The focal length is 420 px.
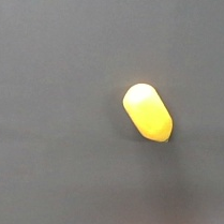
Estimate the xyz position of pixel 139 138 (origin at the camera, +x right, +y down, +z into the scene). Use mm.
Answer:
(39, 39, 593)

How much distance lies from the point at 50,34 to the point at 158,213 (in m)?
0.298

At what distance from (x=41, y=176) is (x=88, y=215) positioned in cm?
9.0

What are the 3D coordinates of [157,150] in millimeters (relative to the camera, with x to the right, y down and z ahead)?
(63, 56, 597)

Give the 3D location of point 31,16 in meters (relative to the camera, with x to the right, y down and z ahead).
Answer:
(-0.107, -0.126, 0.553)

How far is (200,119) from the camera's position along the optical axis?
59.4 cm

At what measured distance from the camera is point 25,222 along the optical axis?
0.601m

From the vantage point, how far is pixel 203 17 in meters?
0.570

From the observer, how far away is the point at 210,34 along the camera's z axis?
1.886 feet

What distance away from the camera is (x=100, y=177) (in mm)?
597

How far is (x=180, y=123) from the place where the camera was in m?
0.592

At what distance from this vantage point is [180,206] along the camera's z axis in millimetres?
610

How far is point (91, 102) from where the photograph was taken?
1.899 ft

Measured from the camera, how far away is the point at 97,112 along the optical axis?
58.2 centimetres
